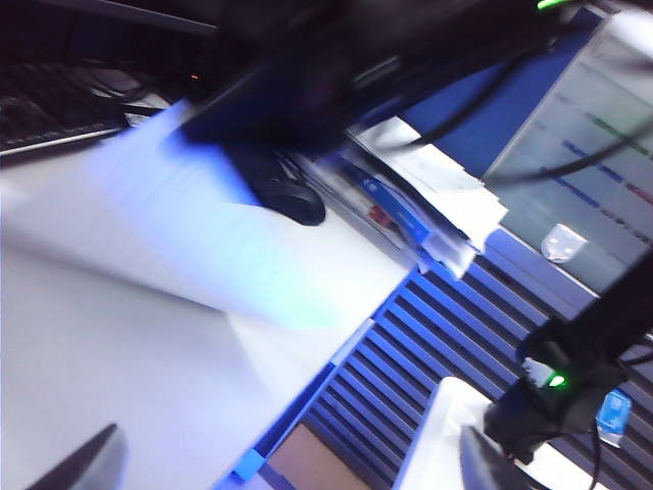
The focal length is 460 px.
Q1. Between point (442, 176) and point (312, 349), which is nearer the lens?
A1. Should be point (312, 349).

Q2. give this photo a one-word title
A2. workspace

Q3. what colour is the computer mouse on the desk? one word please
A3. black

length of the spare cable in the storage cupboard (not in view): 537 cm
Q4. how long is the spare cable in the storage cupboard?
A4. the spare cable is 537 cm long.

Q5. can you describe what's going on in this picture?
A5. it's a tilted view of a pale desk with a keyboard, a mouse and a pile of papers on it. a blurry dark robot arm or gripper cuts across the top, and a sheet of paper in front of it is lit up with a blue glow. off to the right there's a blue slatted surface and another dark device with a green light.

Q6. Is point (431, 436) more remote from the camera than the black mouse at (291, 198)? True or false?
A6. False.

